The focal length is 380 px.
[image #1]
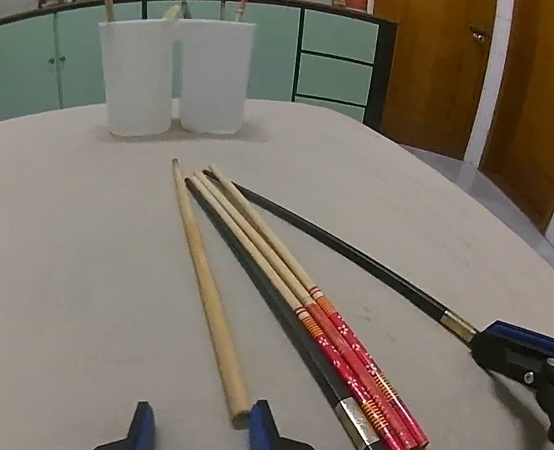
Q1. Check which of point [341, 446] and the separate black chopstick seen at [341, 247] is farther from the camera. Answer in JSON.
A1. {"value": "separate black chopstick seen at [341, 247]"}

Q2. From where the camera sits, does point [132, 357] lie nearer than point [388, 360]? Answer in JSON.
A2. {"value": true}

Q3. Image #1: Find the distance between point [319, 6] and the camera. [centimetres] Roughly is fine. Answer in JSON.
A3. {"value_cm": 163}

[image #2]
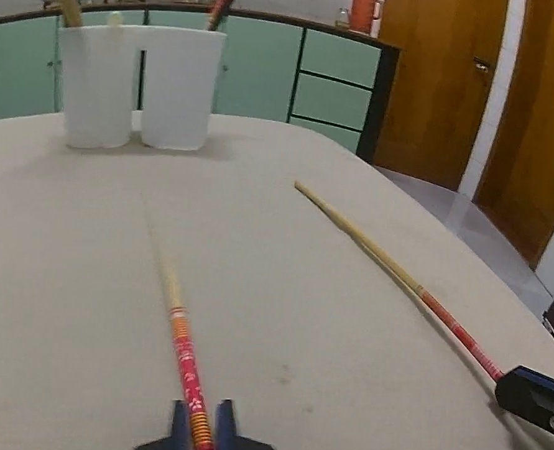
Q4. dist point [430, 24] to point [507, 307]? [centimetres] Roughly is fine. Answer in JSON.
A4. {"value_cm": 247}

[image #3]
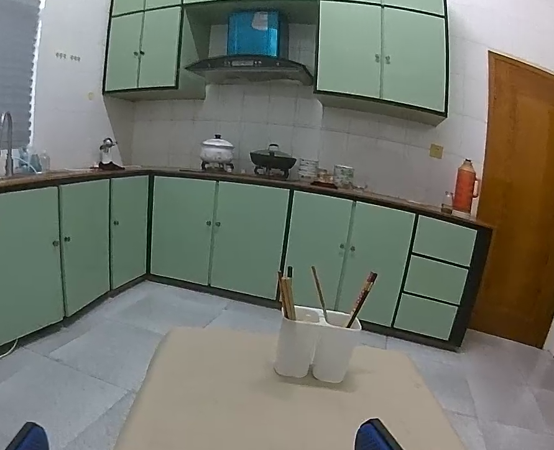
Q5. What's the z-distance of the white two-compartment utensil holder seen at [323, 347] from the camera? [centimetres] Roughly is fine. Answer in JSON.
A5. {"value_cm": 69}

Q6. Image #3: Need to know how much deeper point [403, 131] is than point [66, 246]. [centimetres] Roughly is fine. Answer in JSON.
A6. {"value_cm": 84}

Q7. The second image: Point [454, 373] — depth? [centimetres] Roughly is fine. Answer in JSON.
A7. {"value_cm": 17}

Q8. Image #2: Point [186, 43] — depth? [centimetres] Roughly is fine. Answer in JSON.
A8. {"value_cm": 31}

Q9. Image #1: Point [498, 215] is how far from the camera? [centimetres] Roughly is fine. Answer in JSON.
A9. {"value_cm": 184}

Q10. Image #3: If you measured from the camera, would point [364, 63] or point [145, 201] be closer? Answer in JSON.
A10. {"value": "point [364, 63]"}

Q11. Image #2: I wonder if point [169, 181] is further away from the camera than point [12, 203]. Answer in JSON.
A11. {"value": true}

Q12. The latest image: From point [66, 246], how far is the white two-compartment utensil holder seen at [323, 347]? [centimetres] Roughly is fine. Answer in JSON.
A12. {"value_cm": 152}

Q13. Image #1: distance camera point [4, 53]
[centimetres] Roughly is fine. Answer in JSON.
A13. {"value_cm": 154}

